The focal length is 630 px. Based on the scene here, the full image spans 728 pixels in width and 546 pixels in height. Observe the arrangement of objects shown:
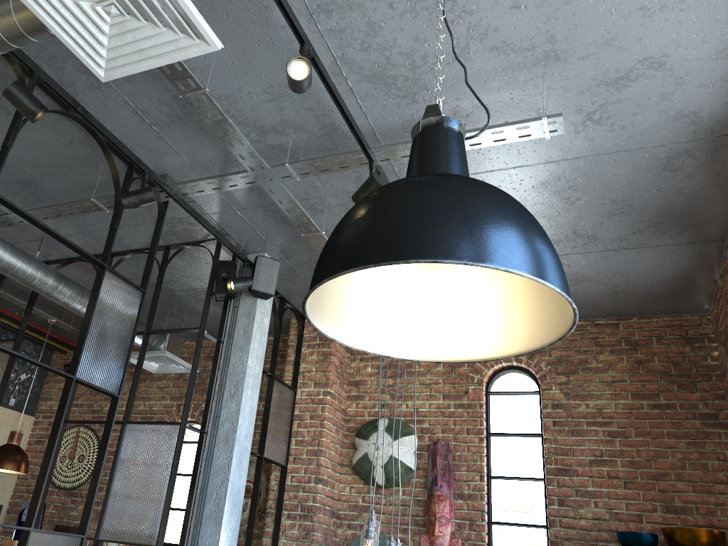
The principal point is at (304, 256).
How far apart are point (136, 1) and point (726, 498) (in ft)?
14.2

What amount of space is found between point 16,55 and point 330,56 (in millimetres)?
1306

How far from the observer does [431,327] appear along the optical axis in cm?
150

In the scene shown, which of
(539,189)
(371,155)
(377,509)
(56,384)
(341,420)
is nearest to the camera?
(371,155)

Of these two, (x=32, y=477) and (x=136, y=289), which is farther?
(x=32, y=477)

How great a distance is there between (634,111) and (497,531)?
10.1 ft

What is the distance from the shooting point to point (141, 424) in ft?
12.5

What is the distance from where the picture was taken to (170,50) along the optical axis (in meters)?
2.07

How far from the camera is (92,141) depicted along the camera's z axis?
338 cm

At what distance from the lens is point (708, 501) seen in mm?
3901

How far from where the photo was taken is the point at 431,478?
4.59 m

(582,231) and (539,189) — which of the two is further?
(582,231)

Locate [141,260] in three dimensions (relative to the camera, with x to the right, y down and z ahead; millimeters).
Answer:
(-1216, 28, 4685)

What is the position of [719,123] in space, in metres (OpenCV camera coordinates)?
(1.80, -0.58, 2.72)

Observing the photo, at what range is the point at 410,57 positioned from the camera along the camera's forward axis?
2.58 m

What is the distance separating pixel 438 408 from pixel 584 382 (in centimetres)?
107

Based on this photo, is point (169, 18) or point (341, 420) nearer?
point (169, 18)

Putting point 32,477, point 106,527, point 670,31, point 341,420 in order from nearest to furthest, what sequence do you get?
point 670,31 → point 106,527 → point 341,420 → point 32,477

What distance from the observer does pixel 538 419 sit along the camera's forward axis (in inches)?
183

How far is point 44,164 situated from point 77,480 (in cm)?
361

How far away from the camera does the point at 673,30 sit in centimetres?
232

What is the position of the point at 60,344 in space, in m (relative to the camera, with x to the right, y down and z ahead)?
(-2.46, 0.88, 6.31)

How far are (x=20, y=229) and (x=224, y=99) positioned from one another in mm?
2277
